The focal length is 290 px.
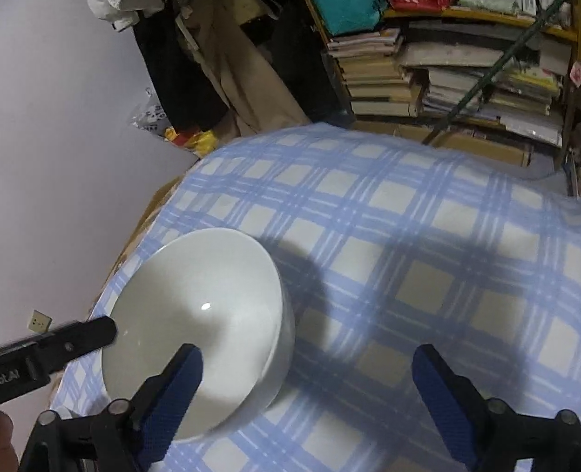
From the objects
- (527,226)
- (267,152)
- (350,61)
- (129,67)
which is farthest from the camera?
(129,67)

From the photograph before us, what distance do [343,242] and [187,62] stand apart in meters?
0.795

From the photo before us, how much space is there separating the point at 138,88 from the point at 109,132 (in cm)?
18.8

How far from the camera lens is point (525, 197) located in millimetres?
165

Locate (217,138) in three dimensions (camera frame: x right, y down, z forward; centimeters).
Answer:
(-25.0, -33.8, 92.4)

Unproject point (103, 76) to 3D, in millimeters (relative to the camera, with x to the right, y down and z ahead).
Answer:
(-649, -572, 725)

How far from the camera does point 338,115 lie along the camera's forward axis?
90.6 cm

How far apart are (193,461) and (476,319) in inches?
8.15

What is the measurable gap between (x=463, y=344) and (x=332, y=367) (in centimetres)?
7.8

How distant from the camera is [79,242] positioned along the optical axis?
0.868m

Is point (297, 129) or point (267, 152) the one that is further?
point (297, 129)

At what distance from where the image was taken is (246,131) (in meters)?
0.945

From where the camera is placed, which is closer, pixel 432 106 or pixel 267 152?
pixel 267 152

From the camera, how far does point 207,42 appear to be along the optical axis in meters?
0.669

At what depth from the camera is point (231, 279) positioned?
0.186m

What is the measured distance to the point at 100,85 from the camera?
732 millimetres

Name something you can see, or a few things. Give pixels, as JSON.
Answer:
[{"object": "pale wall", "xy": [30, 145]}]

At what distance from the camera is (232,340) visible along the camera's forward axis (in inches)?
7.49
